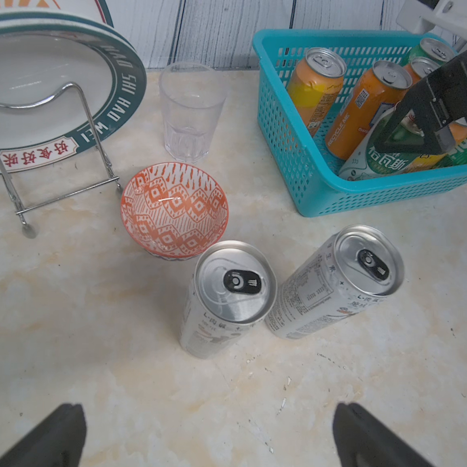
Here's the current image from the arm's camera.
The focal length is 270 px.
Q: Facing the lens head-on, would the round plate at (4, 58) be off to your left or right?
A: right
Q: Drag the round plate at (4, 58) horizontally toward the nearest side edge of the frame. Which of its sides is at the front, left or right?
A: left
